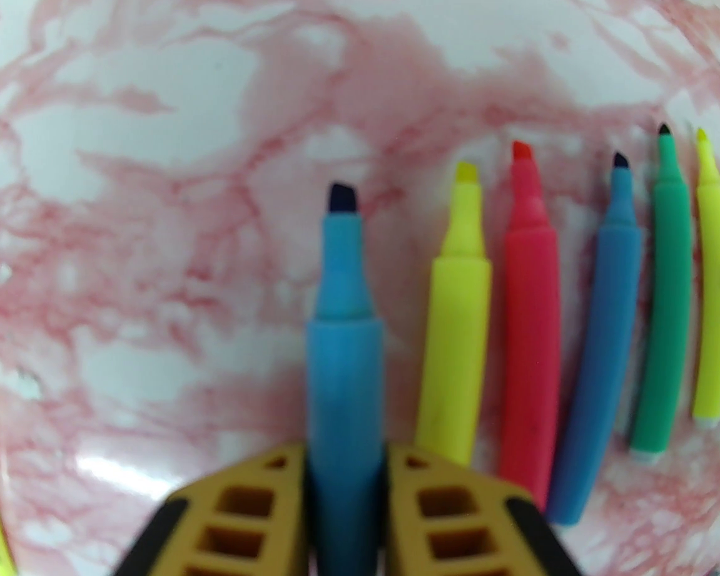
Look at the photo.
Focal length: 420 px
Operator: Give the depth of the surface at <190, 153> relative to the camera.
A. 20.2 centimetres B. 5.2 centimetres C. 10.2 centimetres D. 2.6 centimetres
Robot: C
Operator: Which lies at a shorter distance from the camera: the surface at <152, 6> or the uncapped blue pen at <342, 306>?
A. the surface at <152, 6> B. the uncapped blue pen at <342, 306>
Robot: B
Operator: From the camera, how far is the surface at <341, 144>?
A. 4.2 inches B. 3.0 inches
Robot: A
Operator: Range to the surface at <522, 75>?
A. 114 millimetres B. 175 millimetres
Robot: A
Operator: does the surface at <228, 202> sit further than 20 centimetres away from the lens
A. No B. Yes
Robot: A
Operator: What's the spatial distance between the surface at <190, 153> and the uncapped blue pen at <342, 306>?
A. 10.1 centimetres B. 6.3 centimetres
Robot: B
